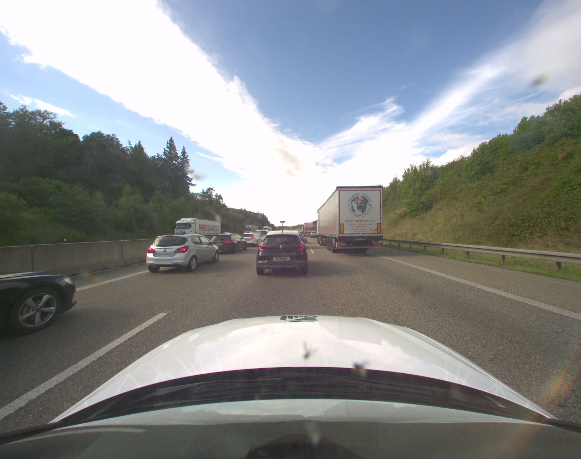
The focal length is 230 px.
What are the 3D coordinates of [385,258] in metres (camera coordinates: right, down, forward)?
(5.17, 1.54, 12.04)

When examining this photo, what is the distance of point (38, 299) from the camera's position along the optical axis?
12.0 ft

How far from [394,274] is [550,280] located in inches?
163

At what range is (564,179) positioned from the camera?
39.2 feet

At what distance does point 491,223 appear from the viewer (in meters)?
14.8

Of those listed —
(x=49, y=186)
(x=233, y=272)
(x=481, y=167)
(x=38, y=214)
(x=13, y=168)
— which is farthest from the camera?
(x=13, y=168)

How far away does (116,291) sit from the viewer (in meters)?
6.06

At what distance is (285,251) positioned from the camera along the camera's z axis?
24.4 feet

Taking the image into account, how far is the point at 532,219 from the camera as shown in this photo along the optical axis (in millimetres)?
11758

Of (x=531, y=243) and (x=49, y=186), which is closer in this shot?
(x=531, y=243)

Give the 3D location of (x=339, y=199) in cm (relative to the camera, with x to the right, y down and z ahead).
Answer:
(279, -164, 1269)

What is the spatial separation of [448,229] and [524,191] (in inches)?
232

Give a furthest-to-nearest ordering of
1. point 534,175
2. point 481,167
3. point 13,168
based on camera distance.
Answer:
point 13,168 → point 481,167 → point 534,175

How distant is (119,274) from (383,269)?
32.8 ft

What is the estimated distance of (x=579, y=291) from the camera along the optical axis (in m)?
5.16

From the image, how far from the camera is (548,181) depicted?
44.5ft

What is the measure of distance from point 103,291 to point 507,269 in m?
13.1

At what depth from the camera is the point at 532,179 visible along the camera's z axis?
17.1 m

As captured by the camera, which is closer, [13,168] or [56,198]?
[56,198]

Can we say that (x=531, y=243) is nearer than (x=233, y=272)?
No

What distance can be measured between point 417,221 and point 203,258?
27248 mm

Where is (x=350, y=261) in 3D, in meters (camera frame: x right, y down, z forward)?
(2.94, 1.55, 10.95)

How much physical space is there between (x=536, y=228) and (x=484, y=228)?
371 centimetres
